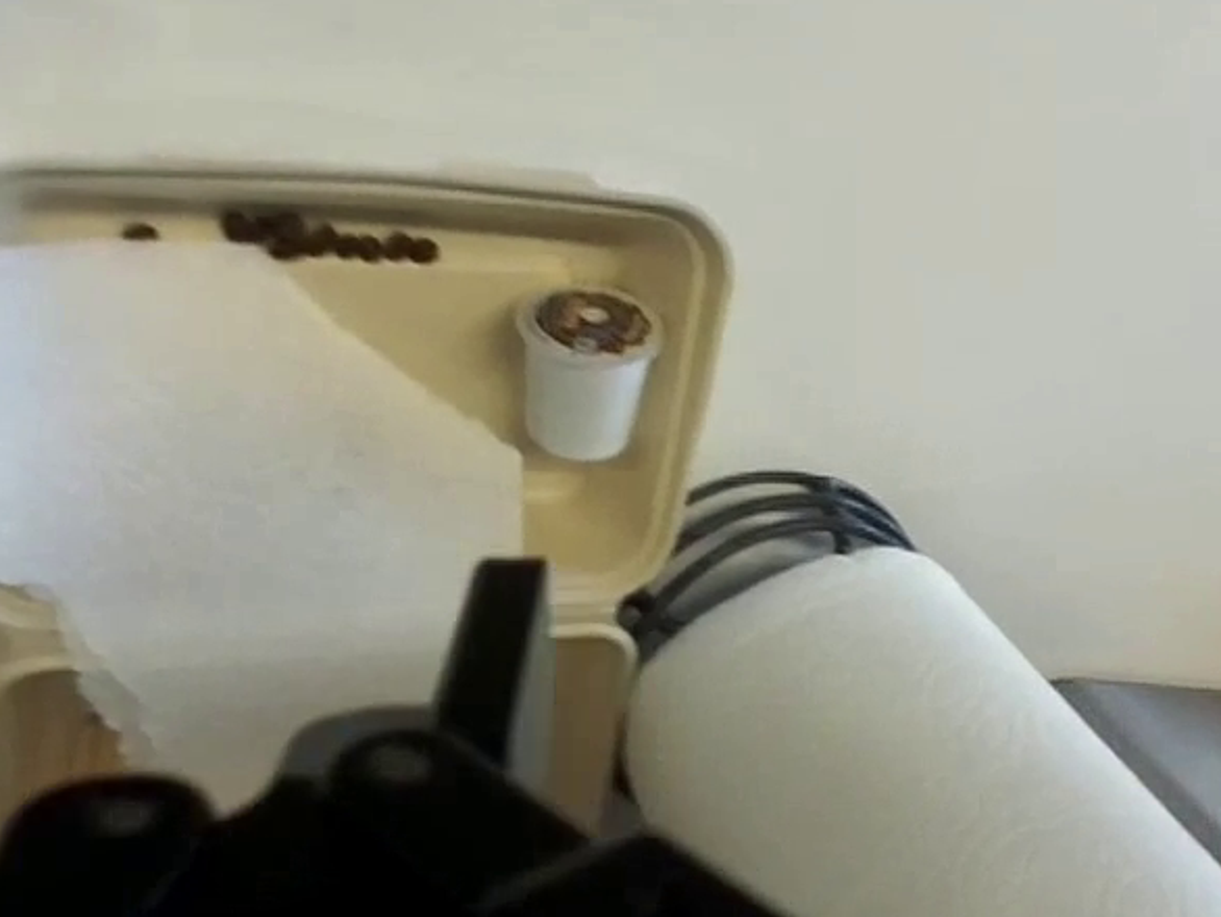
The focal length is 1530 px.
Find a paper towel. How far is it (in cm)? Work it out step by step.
Location: (244, 499)
Edge pixels: (74, 644), (329, 319)
Apparent size = √((329 - 74)² + (644 - 319)²) = 413 px
Physical size ≈ 13.5 cm
Depth = focal length · physical size / apparent size = 1530 · 13.5 / 413 = 50.0 cm
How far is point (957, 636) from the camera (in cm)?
53.7
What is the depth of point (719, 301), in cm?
51.3
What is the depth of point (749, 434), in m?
0.606
